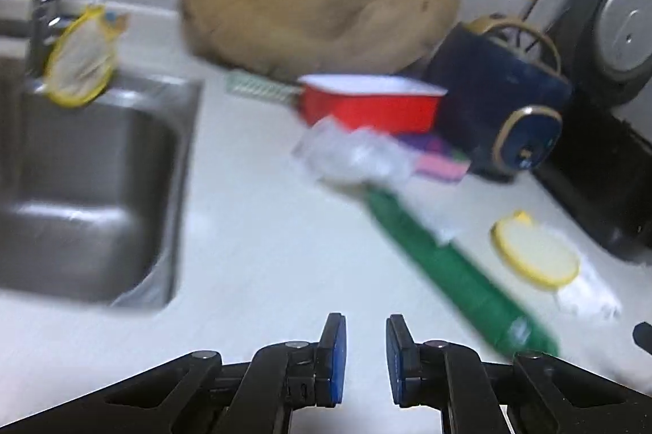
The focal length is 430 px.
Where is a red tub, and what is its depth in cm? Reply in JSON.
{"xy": [370, 103], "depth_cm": 47.0}
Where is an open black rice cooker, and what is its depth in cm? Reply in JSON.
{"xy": [623, 86], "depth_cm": 72.9}
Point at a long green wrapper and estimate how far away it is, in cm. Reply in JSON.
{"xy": [452, 271], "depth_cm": 35.2}
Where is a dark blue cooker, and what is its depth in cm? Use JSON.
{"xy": [504, 103], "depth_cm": 51.4}
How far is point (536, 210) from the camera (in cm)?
59.8
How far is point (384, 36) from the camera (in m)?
0.578
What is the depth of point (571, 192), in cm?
62.6
